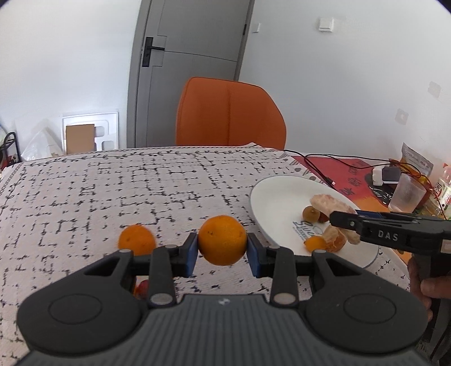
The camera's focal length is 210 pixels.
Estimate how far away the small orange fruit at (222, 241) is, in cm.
14.7
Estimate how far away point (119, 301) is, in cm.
5.3
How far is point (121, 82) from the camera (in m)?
1.260
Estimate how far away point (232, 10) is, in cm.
123.9
